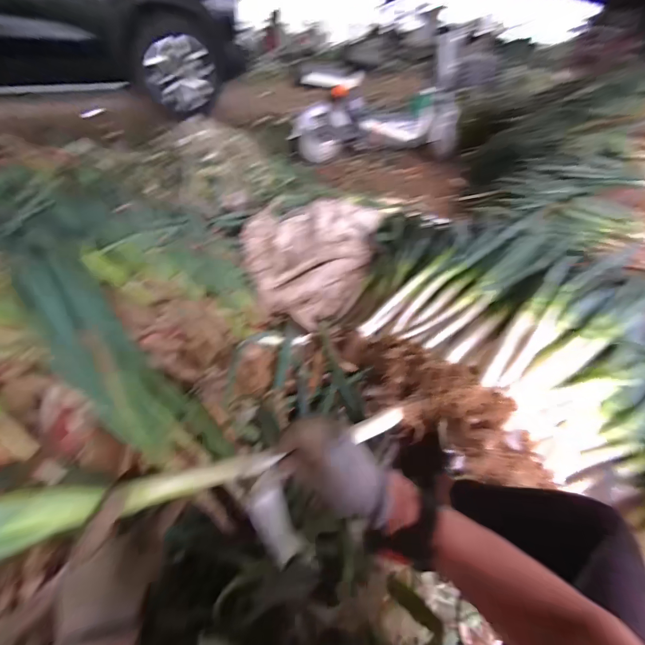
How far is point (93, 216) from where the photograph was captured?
963mm

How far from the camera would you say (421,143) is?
2175 mm

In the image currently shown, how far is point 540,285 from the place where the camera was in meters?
0.951

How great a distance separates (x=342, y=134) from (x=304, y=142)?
10.74 inches

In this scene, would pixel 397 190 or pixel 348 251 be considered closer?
pixel 348 251

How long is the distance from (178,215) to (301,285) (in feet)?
1.700

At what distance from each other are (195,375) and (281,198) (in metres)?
1.060

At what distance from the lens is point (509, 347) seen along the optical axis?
32.12 inches

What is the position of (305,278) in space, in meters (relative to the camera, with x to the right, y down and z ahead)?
(-0.074, -0.191, 1.316)

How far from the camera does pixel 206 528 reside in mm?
718

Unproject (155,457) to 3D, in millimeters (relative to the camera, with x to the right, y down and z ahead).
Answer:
(-398, 323, 728)

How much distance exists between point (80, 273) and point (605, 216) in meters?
2.125

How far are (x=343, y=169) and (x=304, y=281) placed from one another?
1.351 meters

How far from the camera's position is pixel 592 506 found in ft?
1.427

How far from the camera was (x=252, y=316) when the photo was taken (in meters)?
1.069

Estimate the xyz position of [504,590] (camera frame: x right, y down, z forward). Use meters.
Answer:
(0.151, 0.222, 0.253)

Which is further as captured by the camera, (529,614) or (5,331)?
(5,331)

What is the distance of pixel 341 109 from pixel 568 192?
55.08 inches

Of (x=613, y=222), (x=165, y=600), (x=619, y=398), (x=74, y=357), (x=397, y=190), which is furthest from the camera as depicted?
(x=397, y=190)

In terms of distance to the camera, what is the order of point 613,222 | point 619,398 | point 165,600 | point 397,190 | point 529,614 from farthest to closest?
point 397,190 → point 613,222 → point 619,398 → point 165,600 → point 529,614

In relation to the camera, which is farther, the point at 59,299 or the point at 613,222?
the point at 613,222

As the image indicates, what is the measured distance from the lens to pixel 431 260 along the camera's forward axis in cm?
114.7

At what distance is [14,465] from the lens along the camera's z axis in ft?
2.050
